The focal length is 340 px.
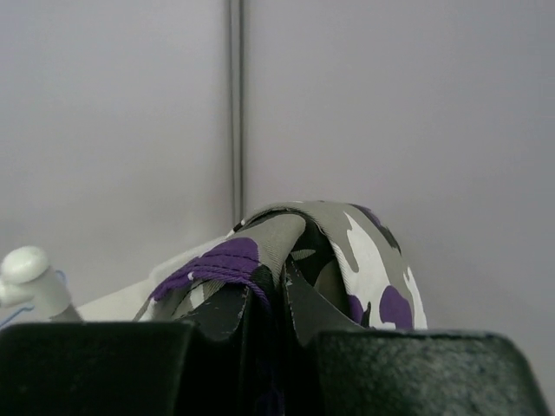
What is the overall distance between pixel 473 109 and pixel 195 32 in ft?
1.521

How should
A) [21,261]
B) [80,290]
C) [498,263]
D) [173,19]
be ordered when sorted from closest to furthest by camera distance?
[21,261], [498,263], [173,19], [80,290]

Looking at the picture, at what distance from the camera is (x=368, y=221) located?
161 millimetres

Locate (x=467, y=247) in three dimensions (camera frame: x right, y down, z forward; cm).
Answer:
(22.2, 4.3, 39.4)

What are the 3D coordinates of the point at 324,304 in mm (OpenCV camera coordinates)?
(12, 24, 89)

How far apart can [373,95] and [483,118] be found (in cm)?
14.1

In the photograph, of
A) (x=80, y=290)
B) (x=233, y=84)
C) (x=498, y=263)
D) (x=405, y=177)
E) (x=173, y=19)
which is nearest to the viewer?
(x=498, y=263)

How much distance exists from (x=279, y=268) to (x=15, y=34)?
545mm

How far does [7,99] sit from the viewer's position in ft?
1.578

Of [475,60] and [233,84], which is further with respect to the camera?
[233,84]

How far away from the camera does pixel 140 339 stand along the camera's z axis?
1.30 inches

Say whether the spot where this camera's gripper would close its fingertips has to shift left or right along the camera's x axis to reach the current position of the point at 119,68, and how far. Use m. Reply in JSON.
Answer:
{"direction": "left", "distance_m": 0.251}

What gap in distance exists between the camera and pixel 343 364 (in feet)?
0.104

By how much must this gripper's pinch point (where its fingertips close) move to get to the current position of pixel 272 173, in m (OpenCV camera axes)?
(-0.006, -0.096, 0.544)

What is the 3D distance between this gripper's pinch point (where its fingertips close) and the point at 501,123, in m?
0.302

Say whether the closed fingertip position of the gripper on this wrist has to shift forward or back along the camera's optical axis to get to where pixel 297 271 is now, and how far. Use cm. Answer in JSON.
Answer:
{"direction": "back", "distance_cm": 3.2}

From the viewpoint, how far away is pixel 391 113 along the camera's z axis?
423 millimetres

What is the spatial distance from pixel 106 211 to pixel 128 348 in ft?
2.342

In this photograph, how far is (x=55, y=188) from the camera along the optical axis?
0.587 m

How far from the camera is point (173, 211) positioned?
0.763 m

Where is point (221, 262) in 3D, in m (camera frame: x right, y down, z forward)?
(-0.017, 0.015, 0.102)

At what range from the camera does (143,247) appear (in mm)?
770

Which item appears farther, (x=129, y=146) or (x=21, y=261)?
(x=129, y=146)

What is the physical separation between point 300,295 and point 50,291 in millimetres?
250

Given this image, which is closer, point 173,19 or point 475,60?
point 475,60

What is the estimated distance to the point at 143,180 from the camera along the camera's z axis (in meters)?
0.678

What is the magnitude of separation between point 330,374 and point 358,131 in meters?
0.477
